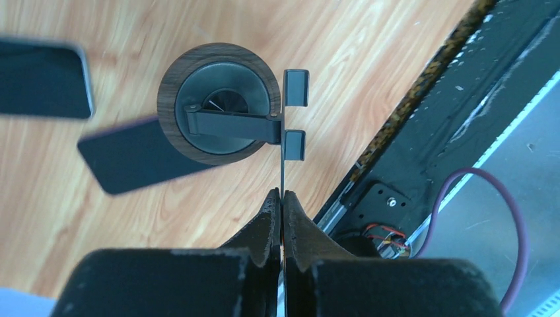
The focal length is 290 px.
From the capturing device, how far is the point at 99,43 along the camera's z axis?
255 mm

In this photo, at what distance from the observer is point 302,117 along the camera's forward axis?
310mm

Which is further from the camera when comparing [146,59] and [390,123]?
[390,123]

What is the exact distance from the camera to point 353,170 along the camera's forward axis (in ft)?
1.162

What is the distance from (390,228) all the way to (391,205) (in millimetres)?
34

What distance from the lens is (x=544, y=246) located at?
1.463ft

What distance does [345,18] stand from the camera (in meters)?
0.274

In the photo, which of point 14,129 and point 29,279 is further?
point 29,279

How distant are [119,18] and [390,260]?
30.1 cm

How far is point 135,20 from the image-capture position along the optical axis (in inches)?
9.91

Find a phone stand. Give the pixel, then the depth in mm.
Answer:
[218,102], 206 mm

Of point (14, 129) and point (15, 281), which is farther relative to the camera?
point (15, 281)

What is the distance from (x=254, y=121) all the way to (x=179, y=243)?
0.810 feet

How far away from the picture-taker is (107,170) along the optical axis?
0.298m

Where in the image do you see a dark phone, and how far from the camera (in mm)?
(139, 155), 297 mm

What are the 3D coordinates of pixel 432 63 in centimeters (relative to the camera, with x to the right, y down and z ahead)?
(16.5, -10.9, 31.8)

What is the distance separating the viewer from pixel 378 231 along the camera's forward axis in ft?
1.262

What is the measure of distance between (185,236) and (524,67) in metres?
0.440

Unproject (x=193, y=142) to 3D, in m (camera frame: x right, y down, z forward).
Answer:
(-0.068, -0.014, 0.212)
